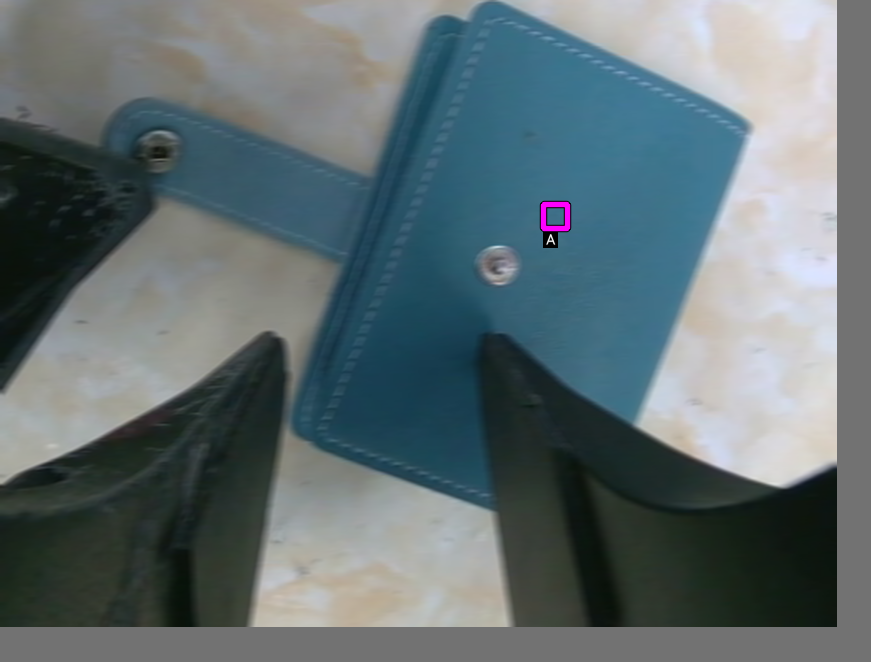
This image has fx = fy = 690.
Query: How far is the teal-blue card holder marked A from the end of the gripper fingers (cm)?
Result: Roughly 4.6 centimeters
